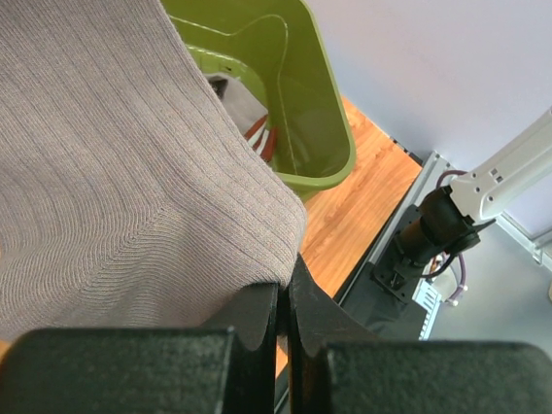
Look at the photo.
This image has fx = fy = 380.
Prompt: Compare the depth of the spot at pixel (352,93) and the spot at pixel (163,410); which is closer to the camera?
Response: the spot at pixel (163,410)

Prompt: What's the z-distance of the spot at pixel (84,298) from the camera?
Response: 11.8 cm

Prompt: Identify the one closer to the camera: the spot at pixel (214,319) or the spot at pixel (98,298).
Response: the spot at pixel (214,319)

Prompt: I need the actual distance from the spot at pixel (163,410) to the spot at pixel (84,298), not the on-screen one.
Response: 10.3 cm

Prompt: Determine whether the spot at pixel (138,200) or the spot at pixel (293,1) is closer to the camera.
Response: the spot at pixel (138,200)

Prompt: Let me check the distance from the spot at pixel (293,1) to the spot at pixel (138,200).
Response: 54.4 cm

